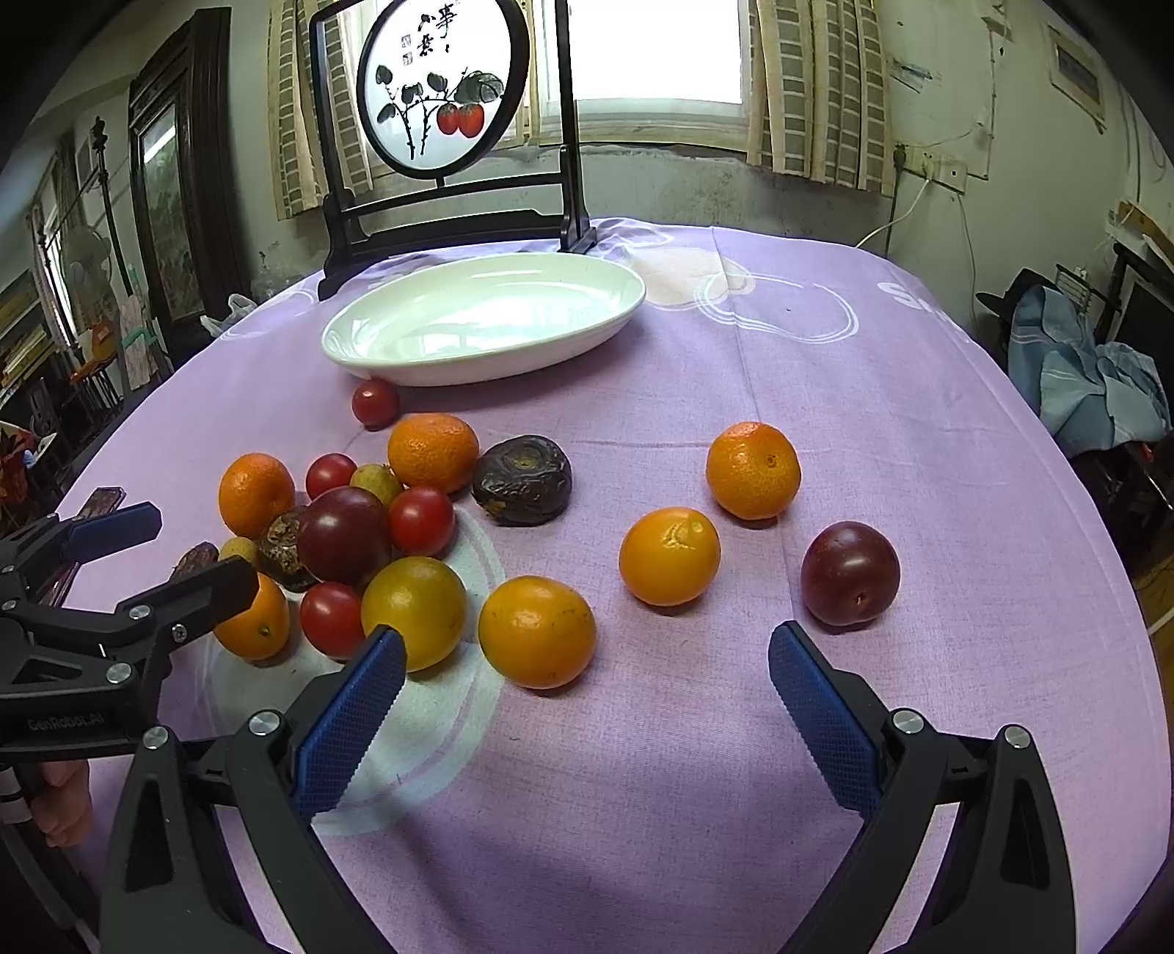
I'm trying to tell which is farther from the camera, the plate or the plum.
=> The plate
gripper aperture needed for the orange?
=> 37 mm
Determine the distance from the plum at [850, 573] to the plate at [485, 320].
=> 326 mm
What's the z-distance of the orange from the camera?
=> 127 mm
